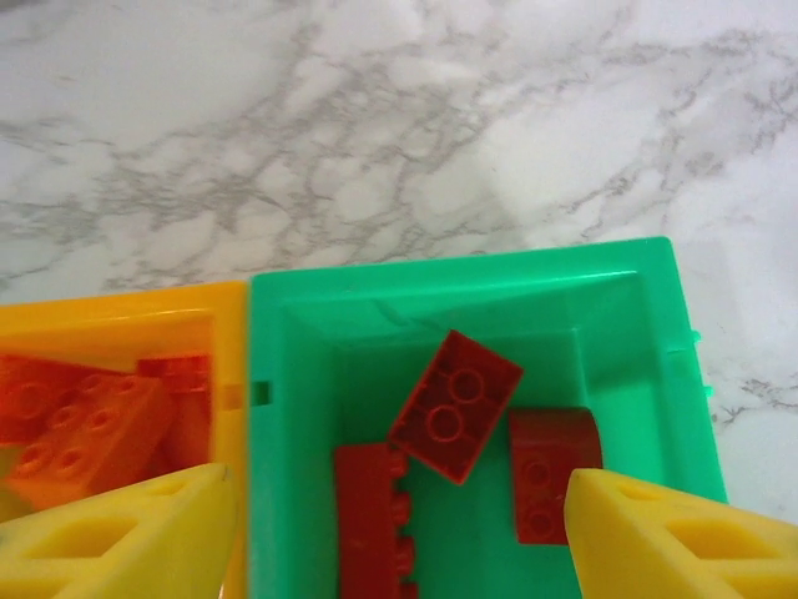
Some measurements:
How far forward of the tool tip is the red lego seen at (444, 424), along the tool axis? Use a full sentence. Counting only the direction the gripper points, the red lego seen at (444, 424) is ahead of the jaw tips by 3.0 inches.
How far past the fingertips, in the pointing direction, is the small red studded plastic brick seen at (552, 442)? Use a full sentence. The small red studded plastic brick seen at (552, 442) lies ahead of the gripper tips, along the gripper axis, by 2.9 inches.
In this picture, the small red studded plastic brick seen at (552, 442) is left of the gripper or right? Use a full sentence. The small red studded plastic brick seen at (552, 442) lies to the gripper's right.
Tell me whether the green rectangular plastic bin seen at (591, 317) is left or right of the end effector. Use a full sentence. The side of the gripper that the green rectangular plastic bin is on is the right.
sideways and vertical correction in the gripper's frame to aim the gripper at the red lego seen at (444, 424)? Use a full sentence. To center the red lego seen at (444, 424) on the tool axis, the gripper moves 0.6 inches right and 1.8 inches down.
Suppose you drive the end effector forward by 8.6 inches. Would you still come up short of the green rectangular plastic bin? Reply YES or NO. NO
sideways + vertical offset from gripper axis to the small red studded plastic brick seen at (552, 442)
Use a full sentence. To line the gripper up with the small red studded plastic brick seen at (552, 442) in its own frame, it should move 2.2 inches right and 1.9 inches down.
